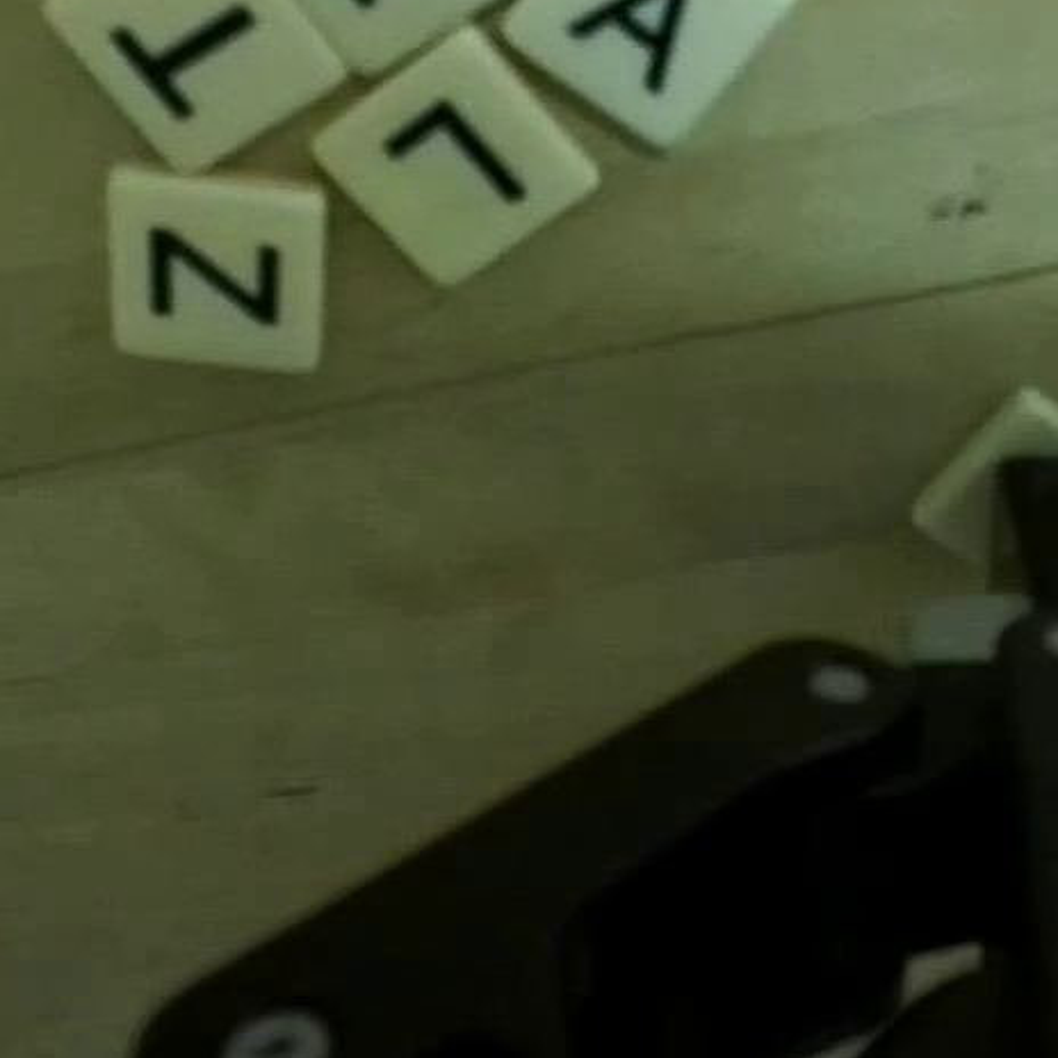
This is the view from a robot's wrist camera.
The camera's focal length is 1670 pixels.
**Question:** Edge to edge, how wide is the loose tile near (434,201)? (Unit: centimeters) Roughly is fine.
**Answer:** 2 centimeters.

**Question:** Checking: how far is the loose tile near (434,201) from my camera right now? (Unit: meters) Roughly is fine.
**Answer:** 0.15 meters.

